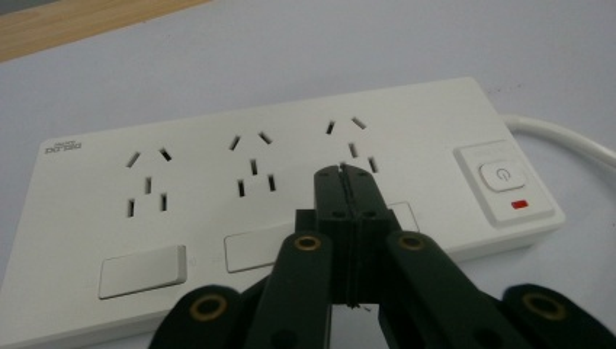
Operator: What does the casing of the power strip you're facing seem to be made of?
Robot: Hard plastic
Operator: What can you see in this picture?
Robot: A white power strip with several sockets and switches lies on a pale surface, with my dark gripper in front of it.
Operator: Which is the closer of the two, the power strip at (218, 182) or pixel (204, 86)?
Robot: The power strip at (218, 182).
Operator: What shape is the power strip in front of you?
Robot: A long, flat rectangle
